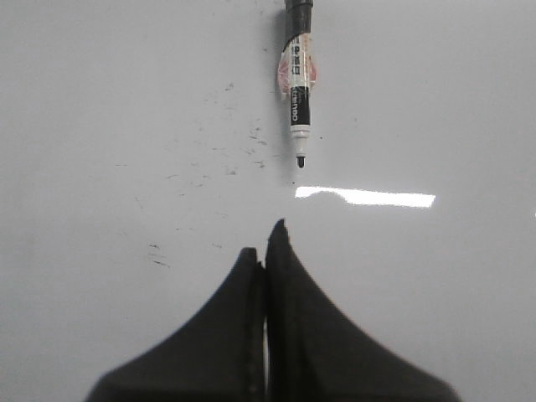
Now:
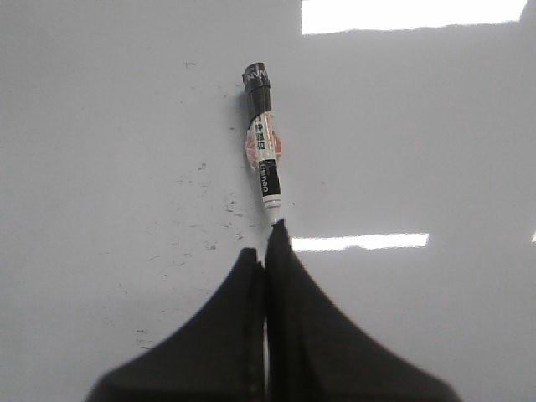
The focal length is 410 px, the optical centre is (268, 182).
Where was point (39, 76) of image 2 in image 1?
out of view
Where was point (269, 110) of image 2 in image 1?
[308, 32]
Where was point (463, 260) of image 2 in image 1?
[489, 215]
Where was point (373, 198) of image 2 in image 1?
[406, 141]
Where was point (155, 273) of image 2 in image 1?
[172, 191]
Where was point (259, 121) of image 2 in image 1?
[296, 43]
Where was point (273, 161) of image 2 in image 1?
[306, 88]
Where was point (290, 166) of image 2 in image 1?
[322, 97]
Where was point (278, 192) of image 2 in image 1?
[307, 122]
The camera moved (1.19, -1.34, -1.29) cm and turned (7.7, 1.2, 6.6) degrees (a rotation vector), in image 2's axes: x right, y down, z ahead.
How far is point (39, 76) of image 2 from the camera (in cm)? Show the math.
In image 1: out of view, so can't triangulate
Depth by eye ≈ 35.4 cm
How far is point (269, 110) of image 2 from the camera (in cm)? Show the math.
In image 1: (308, 32)
Lens distortion: small
With the camera's turn undone = (308, 32) rotated by (-7.7, -1.2, -6.6) degrees = (284, 89)
Shift in y = 89 - 110 = -21 px
Pixels from centre = 89 - 182 = -93 px
Depth = (focal length × move down - pixels from centre × move ahead) / shift = (410 × (-1.34) - (-93) × (-1.29)) / (-21) = (-549.4 - 119.97) / (-21) = -669.37 / (-21) = 31.9 cm
